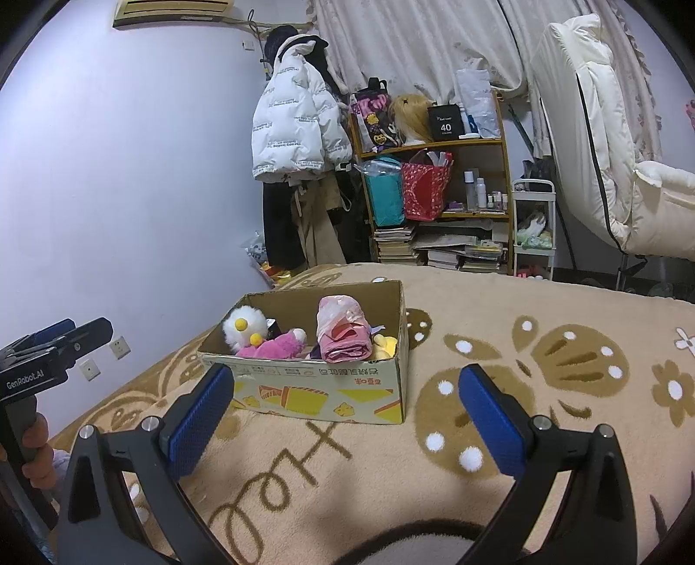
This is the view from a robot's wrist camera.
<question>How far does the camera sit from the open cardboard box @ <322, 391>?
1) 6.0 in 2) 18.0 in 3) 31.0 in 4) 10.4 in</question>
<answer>4)</answer>
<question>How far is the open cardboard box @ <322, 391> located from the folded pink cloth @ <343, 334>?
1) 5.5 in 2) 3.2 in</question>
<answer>2)</answer>
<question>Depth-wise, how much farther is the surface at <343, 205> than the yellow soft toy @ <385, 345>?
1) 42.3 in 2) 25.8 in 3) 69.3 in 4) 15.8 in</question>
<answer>1)</answer>
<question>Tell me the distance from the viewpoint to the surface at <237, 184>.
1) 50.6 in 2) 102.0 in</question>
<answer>1)</answer>
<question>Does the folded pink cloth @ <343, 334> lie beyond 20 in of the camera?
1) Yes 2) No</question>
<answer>2)</answer>
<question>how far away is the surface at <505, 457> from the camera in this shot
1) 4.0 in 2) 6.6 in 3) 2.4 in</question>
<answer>3)</answer>
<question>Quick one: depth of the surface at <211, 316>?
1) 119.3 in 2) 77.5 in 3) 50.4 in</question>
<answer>3)</answer>
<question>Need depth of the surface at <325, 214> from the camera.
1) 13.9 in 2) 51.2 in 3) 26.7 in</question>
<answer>2)</answer>
